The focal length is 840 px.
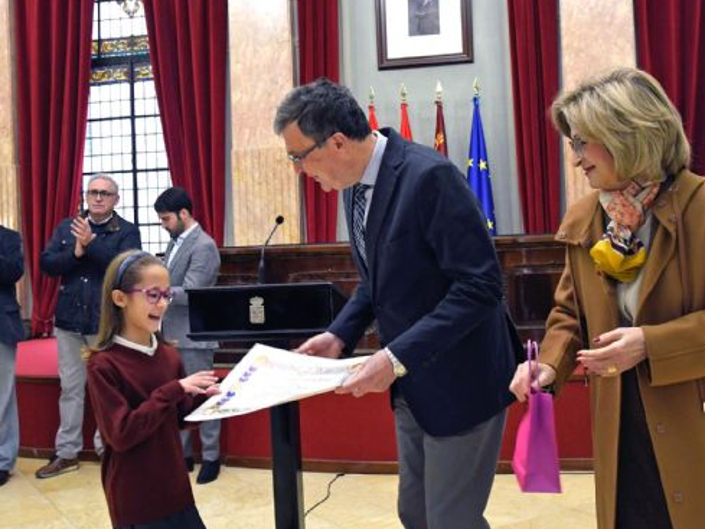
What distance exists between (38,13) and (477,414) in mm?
7605

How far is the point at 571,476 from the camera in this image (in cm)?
431

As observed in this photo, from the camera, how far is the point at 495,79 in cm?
776

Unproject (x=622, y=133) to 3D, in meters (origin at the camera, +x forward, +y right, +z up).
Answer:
(1.52, 0.49, 0.24)

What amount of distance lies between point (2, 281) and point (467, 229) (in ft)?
11.4

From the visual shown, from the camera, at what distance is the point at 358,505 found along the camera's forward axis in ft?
13.1

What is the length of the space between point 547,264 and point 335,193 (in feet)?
9.67

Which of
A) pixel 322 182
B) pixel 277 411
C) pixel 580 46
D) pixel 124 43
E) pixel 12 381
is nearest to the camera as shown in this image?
pixel 322 182

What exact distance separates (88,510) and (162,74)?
4.99 m

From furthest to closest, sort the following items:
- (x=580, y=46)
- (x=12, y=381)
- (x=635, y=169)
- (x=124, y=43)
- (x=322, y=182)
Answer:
1. (x=124, y=43)
2. (x=580, y=46)
3. (x=12, y=381)
4. (x=322, y=182)
5. (x=635, y=169)

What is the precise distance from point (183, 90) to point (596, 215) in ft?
22.1

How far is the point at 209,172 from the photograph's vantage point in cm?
798

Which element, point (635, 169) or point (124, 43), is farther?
point (124, 43)

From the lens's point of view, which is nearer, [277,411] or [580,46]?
[277,411]

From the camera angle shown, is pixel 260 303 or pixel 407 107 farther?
pixel 407 107

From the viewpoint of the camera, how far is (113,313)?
234cm

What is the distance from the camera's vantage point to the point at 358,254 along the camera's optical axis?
7.00 ft

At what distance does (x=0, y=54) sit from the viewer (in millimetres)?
8291

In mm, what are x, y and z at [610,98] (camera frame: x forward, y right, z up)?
(1535, 473, 304)

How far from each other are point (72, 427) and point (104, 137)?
501 cm

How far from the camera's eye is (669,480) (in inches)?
59.2

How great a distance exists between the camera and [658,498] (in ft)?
5.18

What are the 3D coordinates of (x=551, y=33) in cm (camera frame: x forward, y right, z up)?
(744, 176, 205)
